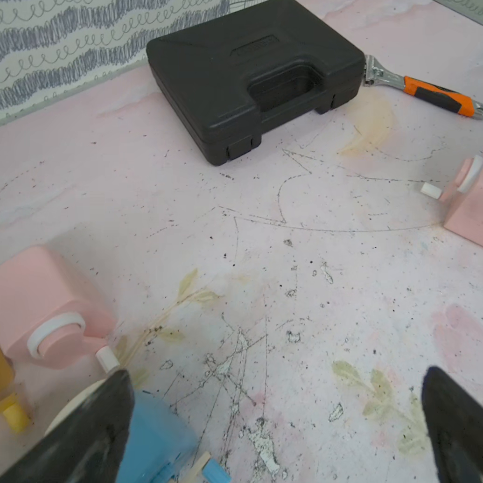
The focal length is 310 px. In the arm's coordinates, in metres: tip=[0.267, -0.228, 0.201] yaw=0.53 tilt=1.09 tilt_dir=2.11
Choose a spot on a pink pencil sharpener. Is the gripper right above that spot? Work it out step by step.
Pink pencil sharpener: at (52, 320)
Going straight down, the gripper lands at: (281, 426)
Gap right in the image ≈ -0.158 m
Gap up in the image ≈ 0.054 m
Image right, in the arm's axes = (cos(yaw), sin(yaw)) = (cos(0.53), sin(0.53)) = (0.863, 0.506)
Image up, in the arm's axes = (-sin(yaw), cos(yaw)) = (-0.506, 0.863)
Move = gap right × image right + gap up × image up = -0.158 × (0.863, 0.506) + 0.054 × (-0.506, 0.863) = (-0.164, -0.033) m
Goal = tip + move = (0.267, -0.228) + (-0.164, -0.033) = (0.103, -0.261) m
Length of the move = √((-0.164)² + (-0.033)²) = 0.167 m
Lined up (within 0.02 m)? 0.167 ≥ 0.02, so no
